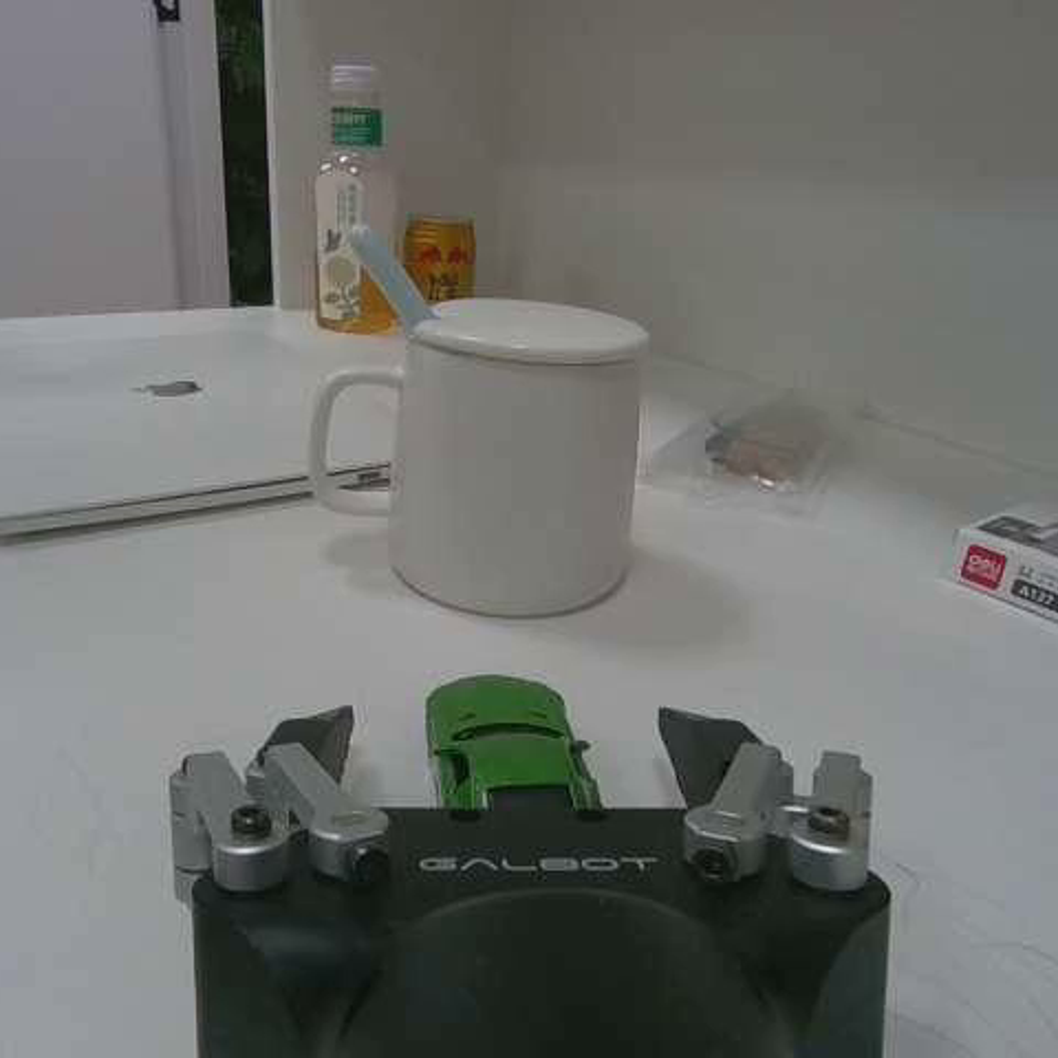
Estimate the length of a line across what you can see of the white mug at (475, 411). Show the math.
Actual size ≈ 11.0 cm
Opposite edges: (460, 607), (485, 301)
Size in the image = √((485 - 460)² + (607 - 301)²) = 307 px
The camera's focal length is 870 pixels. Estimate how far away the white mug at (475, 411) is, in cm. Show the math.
Distance from the camera = focal length · actual size / size in the image = 870 · 11.0 / 307 = 31.2 cm
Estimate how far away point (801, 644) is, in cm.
29.7
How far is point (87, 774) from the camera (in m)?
0.218
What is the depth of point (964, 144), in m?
0.485
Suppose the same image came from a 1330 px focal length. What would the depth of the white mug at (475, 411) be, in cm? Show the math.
Distance from the camera = focal length · actual size / size in the image = 1330 · 11.0 / 307 = 47.7 cm
